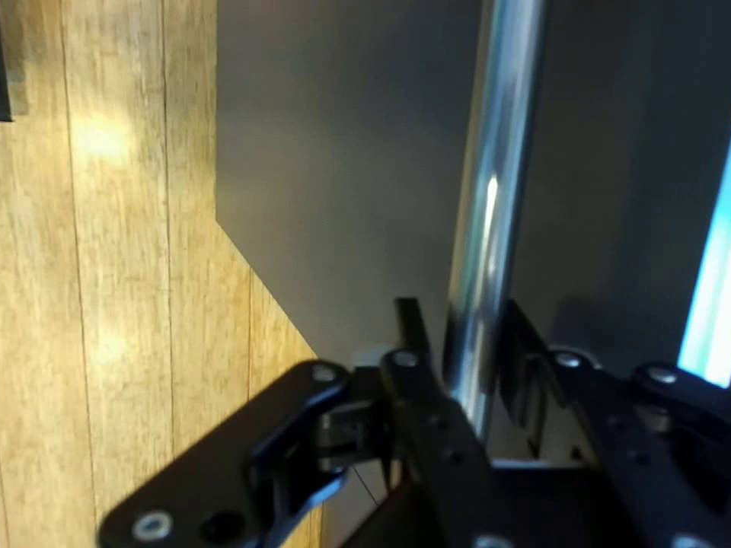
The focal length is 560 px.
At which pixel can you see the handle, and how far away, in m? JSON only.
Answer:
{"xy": [497, 174], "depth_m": 0.128}

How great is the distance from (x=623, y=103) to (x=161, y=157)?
850 mm

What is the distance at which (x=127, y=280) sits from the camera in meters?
0.902

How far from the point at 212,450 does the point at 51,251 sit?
883 millimetres

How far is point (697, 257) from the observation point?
11.8 centimetres

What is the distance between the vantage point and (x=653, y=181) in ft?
0.411

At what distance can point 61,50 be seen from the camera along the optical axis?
2.584ft

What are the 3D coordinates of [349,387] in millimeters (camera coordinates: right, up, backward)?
(-4, -25, -124)

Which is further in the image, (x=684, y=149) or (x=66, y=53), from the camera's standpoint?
(x=66, y=53)

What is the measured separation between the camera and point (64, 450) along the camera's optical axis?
93.1cm

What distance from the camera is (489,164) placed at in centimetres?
12.8

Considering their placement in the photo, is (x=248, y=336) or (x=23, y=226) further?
(x=248, y=336)

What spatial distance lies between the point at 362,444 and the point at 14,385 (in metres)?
0.948

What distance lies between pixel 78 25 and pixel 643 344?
89.2 centimetres

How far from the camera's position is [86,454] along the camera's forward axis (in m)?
0.947

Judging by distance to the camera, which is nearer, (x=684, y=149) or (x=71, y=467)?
(x=684, y=149)

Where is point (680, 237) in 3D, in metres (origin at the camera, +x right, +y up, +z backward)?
(0.067, 0.008, -0.121)

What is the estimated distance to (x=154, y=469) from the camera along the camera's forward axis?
1.002m
